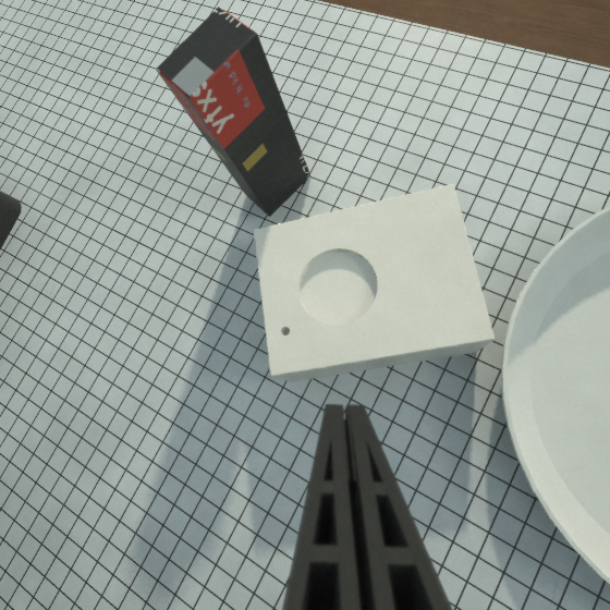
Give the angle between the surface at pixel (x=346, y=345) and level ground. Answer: 0°
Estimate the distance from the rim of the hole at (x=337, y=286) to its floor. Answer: 0.5 centimeters
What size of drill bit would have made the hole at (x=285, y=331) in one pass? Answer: 0.5 centimeters
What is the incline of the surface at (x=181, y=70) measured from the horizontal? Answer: 0°
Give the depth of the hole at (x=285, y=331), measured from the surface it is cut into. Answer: 0.4 centimeters
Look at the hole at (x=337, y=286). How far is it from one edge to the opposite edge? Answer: 4.1 centimeters
